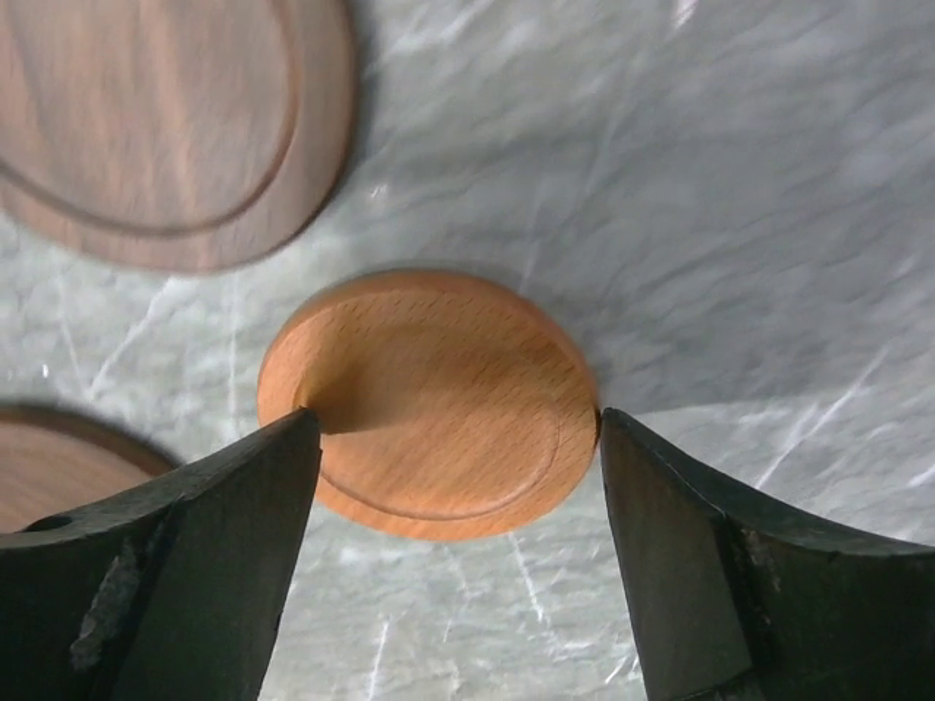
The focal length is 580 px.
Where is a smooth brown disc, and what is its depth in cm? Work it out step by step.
Pixel: (453, 400)
Opposite edges: (259, 405), (596, 405)
Size in pixels = 596 - 259 = 337 px
Actual size ~ 8.8 cm
Depth = focal length * actual size / size in pixels = 580 * 8.8 / 337 = 15.1 cm
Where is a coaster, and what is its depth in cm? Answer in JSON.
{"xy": [63, 460], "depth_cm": 16.5}
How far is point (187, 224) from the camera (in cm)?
11.9
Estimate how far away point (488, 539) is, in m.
0.19
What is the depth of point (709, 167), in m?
0.12
